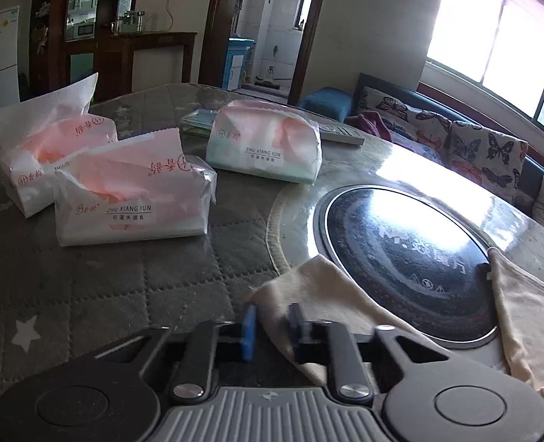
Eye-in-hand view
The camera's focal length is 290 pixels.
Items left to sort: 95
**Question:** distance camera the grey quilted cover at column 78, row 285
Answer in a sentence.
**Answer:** It's 163 millimeters away.

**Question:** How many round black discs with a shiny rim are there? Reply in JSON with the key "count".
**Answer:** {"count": 1}

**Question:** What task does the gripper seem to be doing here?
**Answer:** Picking up or handling cloth

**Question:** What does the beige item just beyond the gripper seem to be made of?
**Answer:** Fabric

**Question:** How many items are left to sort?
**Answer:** 95 items

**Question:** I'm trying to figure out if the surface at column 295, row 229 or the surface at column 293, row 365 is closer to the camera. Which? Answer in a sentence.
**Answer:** The surface at column 293, row 365 is nearer.

